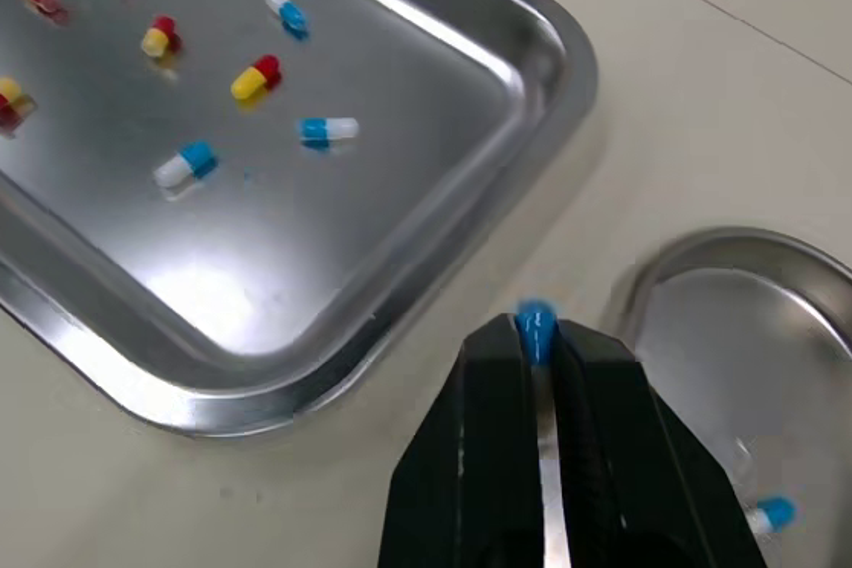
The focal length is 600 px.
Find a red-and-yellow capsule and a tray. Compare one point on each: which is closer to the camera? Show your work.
Red-and-yellow capsule: at (263, 74), depth: about 22.5 cm
Tray: at (225, 307), depth: about 19.0 cm
Depths: 19.0 < 22.5
Answer: tray
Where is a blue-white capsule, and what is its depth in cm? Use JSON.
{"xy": [293, 20], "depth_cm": 23.9}
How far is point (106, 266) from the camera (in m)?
0.190
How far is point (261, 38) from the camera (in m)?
0.240
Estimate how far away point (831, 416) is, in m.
0.196
